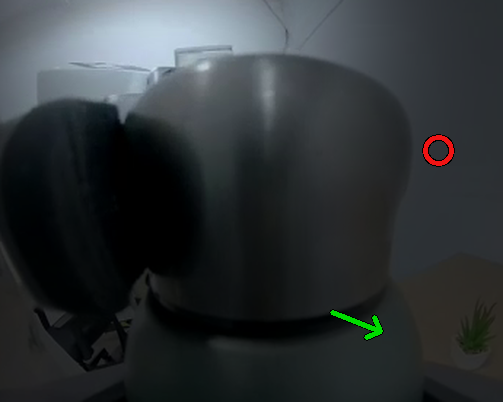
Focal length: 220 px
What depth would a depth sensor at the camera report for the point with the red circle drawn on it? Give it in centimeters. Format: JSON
{"result_cm": 72.6}
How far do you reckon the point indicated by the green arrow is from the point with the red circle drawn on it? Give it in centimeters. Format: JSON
{"result_cm": 101.8}
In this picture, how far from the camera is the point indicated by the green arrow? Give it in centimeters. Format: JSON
{"result_cm": 4.2}
